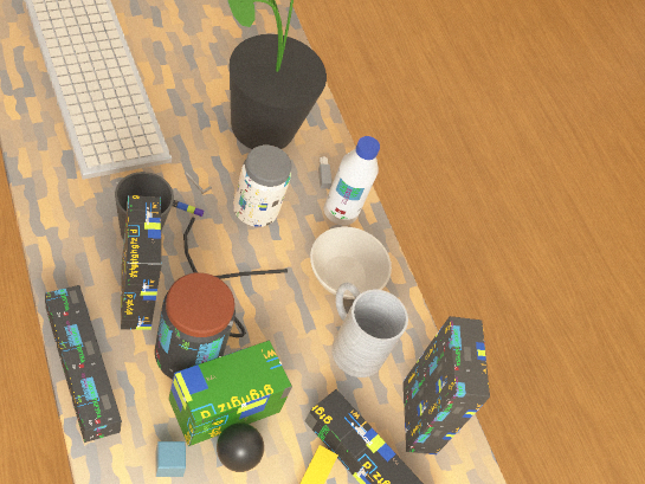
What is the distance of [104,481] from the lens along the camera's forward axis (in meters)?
1.08

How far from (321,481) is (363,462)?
5.5 centimetres

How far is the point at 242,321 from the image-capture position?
1236 mm

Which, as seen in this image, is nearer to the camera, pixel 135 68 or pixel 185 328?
pixel 185 328

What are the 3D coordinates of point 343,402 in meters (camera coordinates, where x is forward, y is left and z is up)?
(1.161, -0.026, -0.197)

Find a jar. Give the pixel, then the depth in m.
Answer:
(262, 186), 1.242 m

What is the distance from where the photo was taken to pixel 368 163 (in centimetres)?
125.5

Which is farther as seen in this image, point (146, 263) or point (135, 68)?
point (135, 68)

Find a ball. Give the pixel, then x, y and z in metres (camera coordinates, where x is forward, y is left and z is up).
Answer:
[240, 447], at (1.086, 0.094, -0.237)

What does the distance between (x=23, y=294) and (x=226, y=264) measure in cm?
73.1

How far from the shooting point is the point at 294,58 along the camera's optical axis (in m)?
1.34

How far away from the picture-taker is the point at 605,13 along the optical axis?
2.71 metres

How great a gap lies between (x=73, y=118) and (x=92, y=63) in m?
0.11

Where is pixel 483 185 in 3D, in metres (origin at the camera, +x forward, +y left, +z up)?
(2.260, -0.380, 0.135)

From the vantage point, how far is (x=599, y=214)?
2291mm

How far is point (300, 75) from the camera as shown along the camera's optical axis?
132.3 cm

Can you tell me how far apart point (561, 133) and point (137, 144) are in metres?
1.39

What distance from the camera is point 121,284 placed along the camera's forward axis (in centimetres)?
121.7

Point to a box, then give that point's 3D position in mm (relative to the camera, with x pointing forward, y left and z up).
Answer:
(82, 363), at (1112, 286, -145)
